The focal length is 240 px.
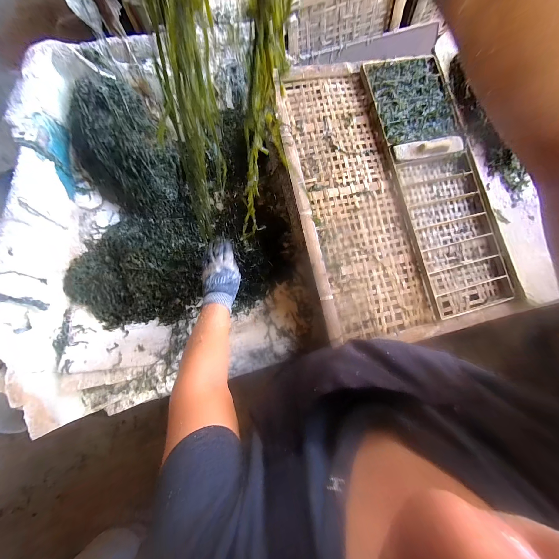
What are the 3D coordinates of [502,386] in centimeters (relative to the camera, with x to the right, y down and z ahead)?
(19.6, 9.5, 21.2)

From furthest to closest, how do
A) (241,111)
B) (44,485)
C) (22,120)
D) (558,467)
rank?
(44,485) → (241,111) → (22,120) → (558,467)

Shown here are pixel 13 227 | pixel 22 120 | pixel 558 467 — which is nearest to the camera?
pixel 558 467

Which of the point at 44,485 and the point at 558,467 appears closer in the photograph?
the point at 558,467

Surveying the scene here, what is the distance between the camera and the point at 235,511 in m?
0.197

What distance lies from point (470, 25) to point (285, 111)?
61.9cm

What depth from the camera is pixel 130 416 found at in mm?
1413

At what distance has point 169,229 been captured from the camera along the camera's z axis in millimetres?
787

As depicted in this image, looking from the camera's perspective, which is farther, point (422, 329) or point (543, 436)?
point (422, 329)

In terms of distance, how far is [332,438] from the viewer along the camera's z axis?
0.225 meters

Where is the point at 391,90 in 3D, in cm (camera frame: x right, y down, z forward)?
(31.9, -53.8, 68.6)

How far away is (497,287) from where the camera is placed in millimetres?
670

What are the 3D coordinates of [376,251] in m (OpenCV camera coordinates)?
(0.256, -0.074, 0.634)

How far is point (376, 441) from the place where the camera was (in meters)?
0.218

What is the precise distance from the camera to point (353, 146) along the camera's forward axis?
669 millimetres

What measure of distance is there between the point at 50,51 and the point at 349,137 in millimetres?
897

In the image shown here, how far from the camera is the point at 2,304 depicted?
52.9cm

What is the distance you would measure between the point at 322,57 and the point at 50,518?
8.321 feet

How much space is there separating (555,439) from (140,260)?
80.9cm

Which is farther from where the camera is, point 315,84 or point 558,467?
point 315,84

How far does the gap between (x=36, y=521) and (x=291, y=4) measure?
8.478 feet

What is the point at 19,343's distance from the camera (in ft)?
1.770

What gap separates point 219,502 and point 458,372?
0.836ft
